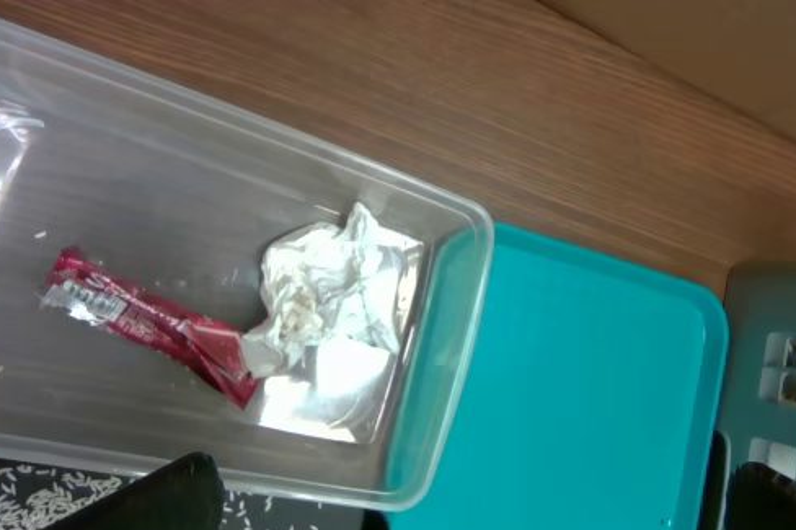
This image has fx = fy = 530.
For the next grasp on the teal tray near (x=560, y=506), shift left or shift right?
right
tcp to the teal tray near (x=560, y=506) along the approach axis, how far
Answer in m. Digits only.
0.257
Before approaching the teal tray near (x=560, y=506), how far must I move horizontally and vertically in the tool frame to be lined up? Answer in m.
0.072 right, 0.291 down
